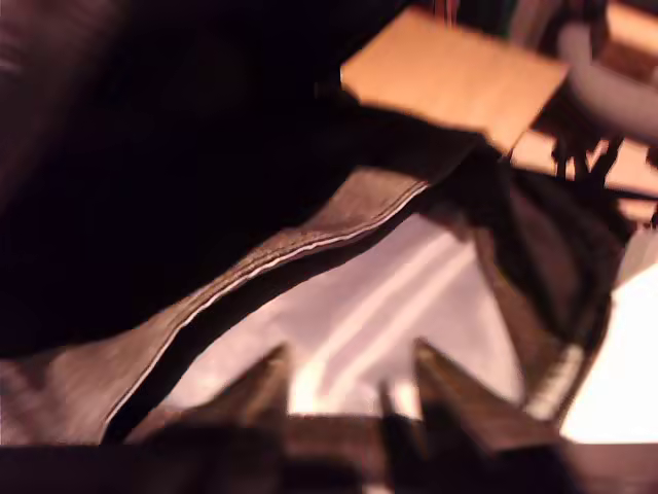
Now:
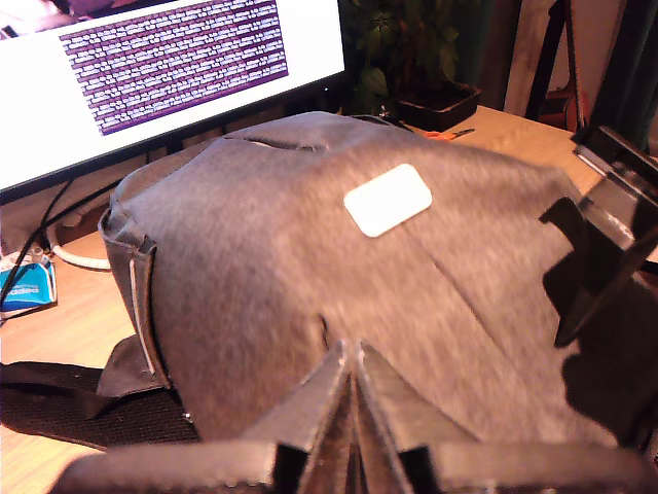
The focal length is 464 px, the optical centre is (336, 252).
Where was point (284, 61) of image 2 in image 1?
out of view
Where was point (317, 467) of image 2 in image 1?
on the gripper
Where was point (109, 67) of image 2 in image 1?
out of view
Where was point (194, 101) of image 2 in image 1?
out of view
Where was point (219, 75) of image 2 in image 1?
out of view
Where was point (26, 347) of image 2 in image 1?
out of view
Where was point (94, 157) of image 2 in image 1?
out of view
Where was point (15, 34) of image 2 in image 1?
out of view
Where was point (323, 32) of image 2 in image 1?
out of view
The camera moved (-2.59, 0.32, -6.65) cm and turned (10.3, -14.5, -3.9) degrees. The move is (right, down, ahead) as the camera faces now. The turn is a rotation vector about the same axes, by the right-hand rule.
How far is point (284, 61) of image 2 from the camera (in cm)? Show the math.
In image 1: out of view, so can't triangulate
Depth ≈ 66.2 cm
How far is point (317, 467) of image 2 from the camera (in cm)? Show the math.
In image 1: it moves with the camera, so can't triangulate
Depth ≈ 8.2 cm
